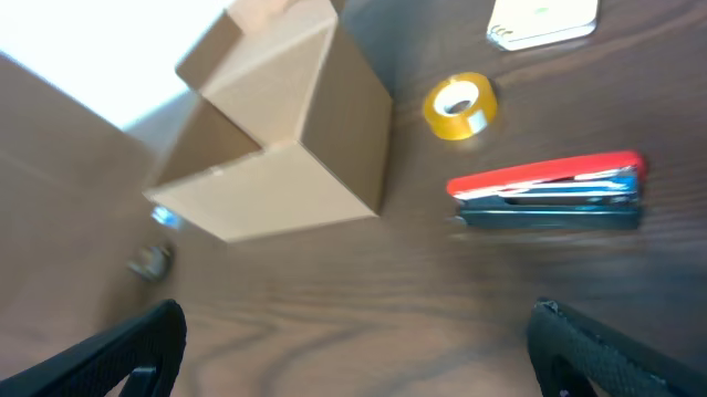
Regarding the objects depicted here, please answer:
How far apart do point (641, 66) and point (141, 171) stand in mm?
720

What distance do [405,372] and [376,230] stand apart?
0.341 ft

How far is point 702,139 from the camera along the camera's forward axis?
7.46 inches

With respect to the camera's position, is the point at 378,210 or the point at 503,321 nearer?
the point at 503,321

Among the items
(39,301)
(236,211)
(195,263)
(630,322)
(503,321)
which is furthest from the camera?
(39,301)

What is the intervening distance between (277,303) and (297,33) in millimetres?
234

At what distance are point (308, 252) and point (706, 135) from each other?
26.8 centimetres

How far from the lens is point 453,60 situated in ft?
1.10

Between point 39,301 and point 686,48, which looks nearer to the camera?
point 686,48

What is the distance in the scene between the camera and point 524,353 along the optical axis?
7.24 inches

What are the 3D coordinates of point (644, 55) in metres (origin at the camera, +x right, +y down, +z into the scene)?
(0.189, -0.093, 0.232)

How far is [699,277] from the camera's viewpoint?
0.532ft

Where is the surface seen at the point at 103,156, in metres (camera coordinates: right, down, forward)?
(-0.619, -0.104, 0.876)

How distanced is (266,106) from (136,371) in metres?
0.34

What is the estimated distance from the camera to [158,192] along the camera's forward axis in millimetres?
304

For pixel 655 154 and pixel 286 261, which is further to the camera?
pixel 286 261

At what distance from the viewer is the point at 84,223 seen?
684 mm

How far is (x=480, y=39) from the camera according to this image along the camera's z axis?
0.33m

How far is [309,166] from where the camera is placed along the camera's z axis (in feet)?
0.79

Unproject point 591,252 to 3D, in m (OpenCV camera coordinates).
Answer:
(0.127, 0.029, 0.190)

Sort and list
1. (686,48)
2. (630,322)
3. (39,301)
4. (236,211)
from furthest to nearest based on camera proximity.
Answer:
(39,301) → (236,211) → (686,48) → (630,322)

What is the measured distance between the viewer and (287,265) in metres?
0.31

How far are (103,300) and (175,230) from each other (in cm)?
13.9
